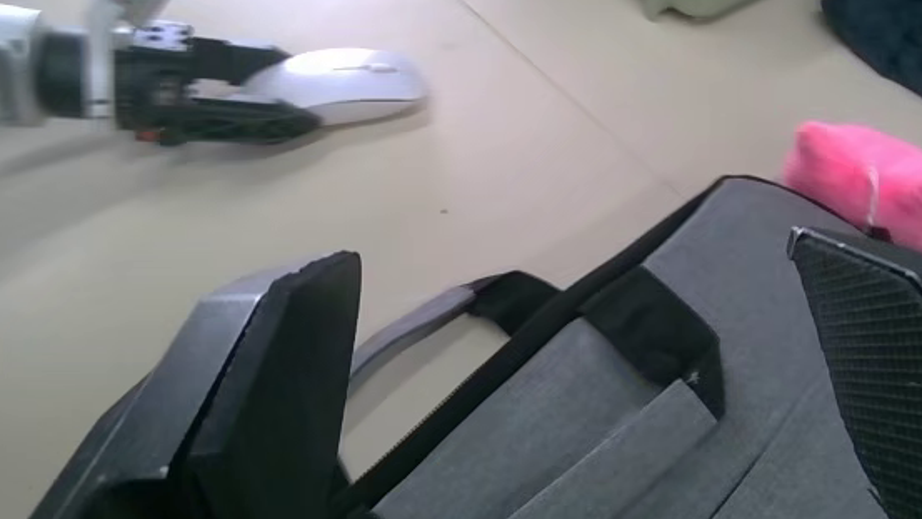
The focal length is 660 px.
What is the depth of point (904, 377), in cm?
7.4
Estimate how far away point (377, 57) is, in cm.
42.3
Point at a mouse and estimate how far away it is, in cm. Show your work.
Pixel: (349, 85)
Edges: (244, 86), (424, 86)
Apparent span = 424 - 244 = 180 px
Physical span ≈ 11.0 cm
Distance = focal length · physical span / apparent span = 660 · 11.0 / 180 = 40.3 cm
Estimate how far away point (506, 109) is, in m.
0.423
